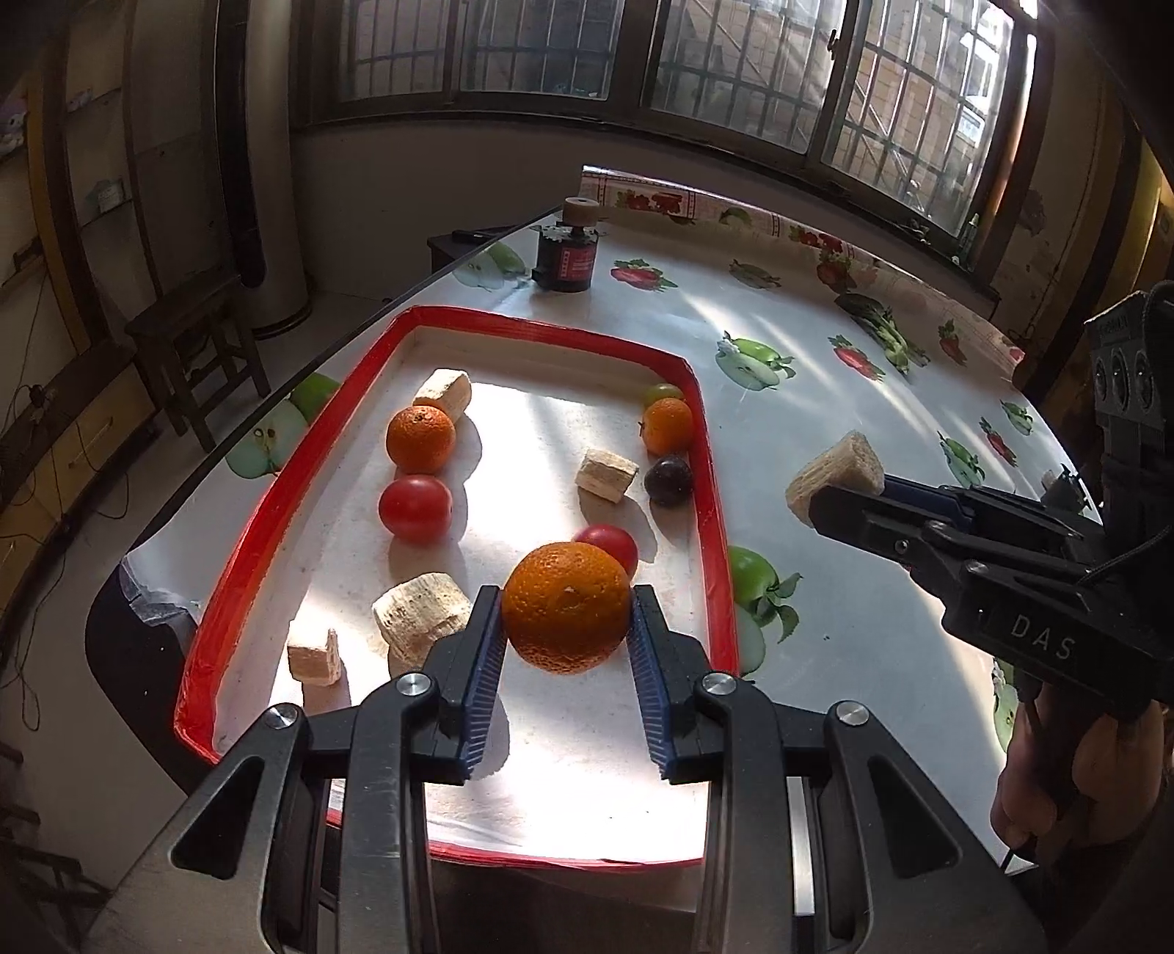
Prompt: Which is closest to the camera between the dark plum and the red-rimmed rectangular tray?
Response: The red-rimmed rectangular tray

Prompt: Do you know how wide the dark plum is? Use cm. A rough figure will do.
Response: 3 cm

